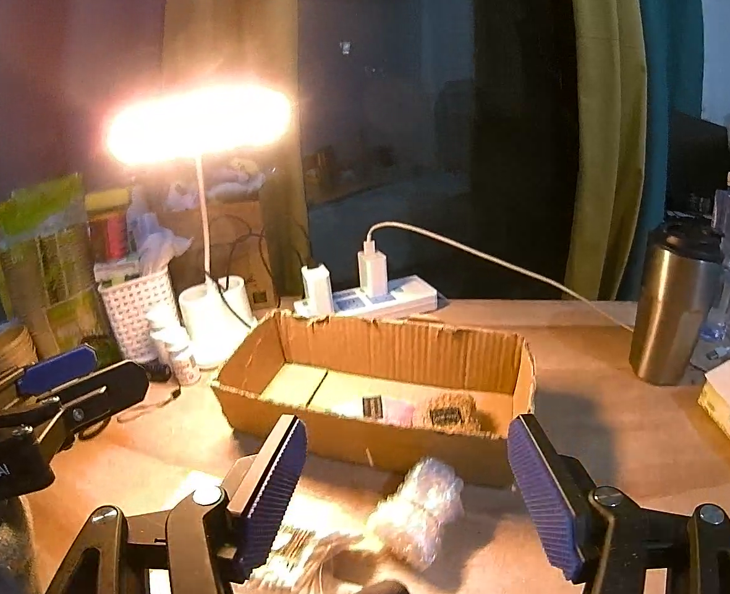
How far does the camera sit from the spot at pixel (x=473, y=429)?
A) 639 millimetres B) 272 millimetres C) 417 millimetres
B
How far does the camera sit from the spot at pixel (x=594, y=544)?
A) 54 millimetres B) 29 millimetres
A
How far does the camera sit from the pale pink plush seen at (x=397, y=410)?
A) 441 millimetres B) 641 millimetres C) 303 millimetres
C
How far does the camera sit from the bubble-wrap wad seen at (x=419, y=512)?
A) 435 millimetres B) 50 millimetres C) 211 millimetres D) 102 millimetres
C
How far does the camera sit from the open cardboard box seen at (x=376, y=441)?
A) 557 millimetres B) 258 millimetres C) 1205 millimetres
B
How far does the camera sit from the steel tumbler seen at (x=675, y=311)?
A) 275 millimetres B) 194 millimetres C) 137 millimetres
A
